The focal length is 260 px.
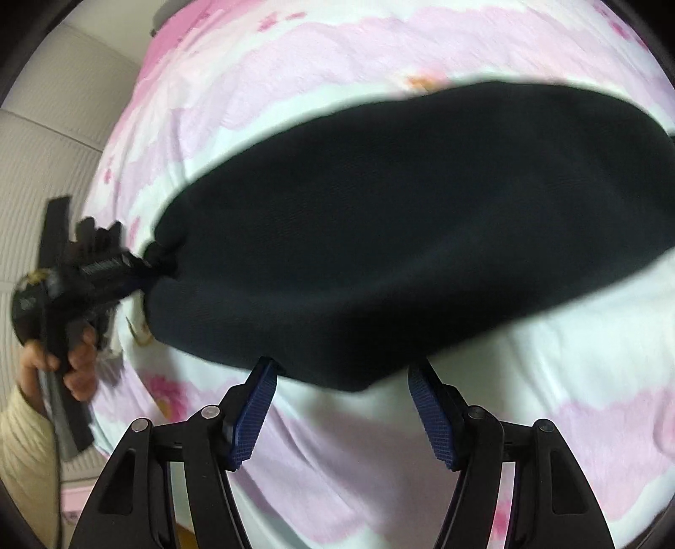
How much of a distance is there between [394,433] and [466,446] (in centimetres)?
8.9

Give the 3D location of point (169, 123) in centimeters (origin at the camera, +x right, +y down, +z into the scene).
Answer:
(-27.7, -27.1, 28.9)

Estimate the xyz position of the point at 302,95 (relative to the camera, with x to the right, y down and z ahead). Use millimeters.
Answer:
(-34, -177, 187)

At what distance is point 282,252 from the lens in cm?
15.6

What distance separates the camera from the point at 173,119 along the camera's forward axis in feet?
0.930

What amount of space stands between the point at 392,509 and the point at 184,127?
47.4cm

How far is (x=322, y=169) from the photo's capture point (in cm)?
14.3

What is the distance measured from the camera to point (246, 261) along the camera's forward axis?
16.6 cm

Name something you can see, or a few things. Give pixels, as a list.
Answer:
- ribbed white wall (46, 169)

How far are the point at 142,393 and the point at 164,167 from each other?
1.076 ft

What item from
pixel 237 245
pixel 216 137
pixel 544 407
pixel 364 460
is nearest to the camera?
pixel 544 407

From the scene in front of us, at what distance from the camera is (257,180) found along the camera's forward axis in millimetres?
155

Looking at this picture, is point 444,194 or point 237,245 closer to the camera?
point 444,194

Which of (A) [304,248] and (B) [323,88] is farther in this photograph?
(B) [323,88]

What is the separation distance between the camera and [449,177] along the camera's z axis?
0.400ft

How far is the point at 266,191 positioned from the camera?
156mm

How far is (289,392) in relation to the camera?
0.174 m

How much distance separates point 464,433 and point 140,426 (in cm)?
10.6
